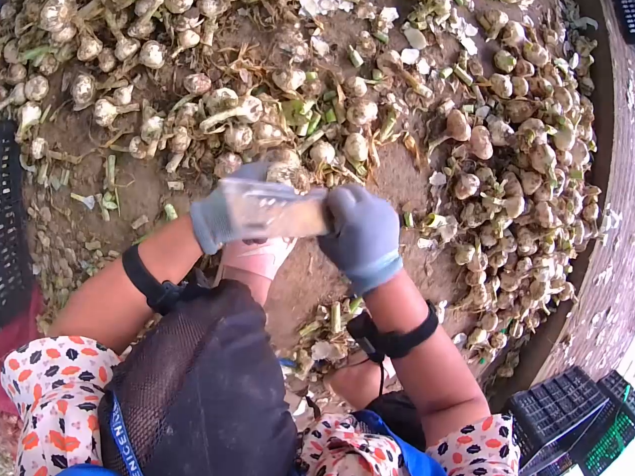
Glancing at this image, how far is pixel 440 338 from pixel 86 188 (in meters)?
0.641

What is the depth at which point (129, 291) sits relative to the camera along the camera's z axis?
257 millimetres

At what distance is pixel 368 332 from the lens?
15.09 inches

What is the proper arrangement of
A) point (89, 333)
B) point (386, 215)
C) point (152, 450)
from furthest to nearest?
1. point (386, 215)
2. point (89, 333)
3. point (152, 450)

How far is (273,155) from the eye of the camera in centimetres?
46.2

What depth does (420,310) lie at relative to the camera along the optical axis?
13.43 inches

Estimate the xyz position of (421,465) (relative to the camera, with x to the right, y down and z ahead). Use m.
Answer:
(0.101, 0.198, 0.206)

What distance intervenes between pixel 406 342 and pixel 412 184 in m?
0.321

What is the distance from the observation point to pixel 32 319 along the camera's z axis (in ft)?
1.602

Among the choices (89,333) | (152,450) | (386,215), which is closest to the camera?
(152,450)

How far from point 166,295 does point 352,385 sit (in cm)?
49.1

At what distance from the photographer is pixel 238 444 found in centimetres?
12.6

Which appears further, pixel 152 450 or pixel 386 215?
pixel 386 215

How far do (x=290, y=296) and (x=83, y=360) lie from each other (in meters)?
0.433

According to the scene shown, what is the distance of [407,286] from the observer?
34.5 cm

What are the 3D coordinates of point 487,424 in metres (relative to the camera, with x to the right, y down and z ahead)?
(0.180, 0.187, 0.236)

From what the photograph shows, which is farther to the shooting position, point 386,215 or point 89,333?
point 386,215

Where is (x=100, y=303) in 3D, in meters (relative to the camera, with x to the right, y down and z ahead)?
(-0.210, 0.068, 0.243)

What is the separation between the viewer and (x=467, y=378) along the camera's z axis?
0.317m

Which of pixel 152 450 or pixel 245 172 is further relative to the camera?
pixel 245 172

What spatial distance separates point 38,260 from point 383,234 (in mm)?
724

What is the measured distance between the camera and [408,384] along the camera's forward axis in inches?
13.35

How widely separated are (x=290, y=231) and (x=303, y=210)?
3.3cm
